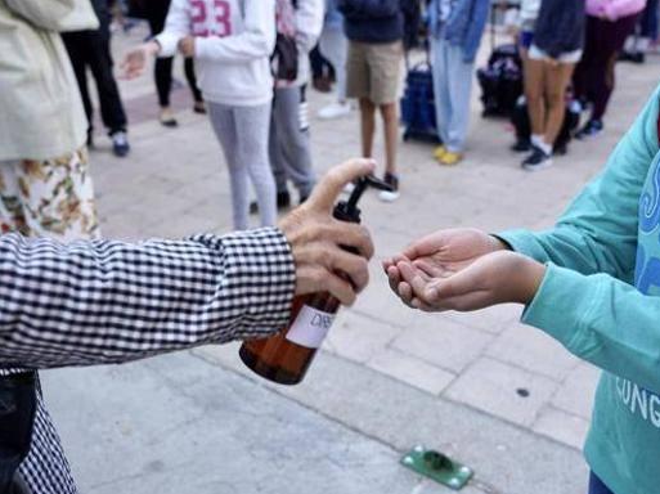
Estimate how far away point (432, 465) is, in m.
2.580
